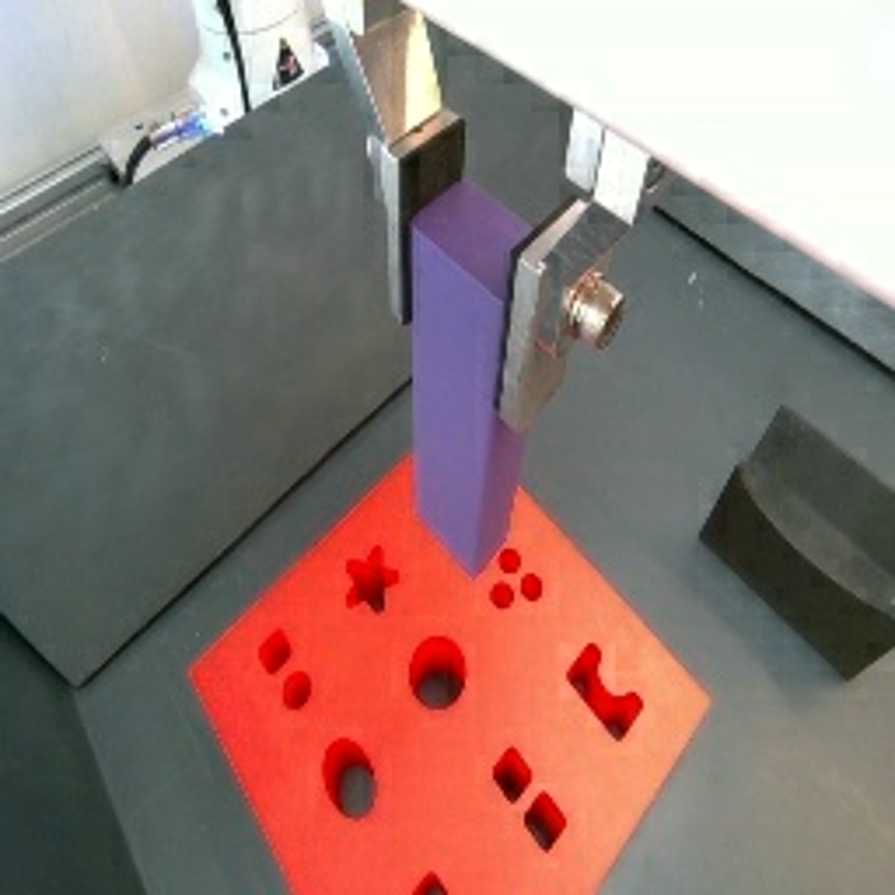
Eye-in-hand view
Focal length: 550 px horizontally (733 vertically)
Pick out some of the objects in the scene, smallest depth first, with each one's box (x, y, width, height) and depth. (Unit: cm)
1. red board with holes: [192, 461, 518, 434], 32.5 cm
2. black curved block: [703, 409, 192, 269], 40.5 cm

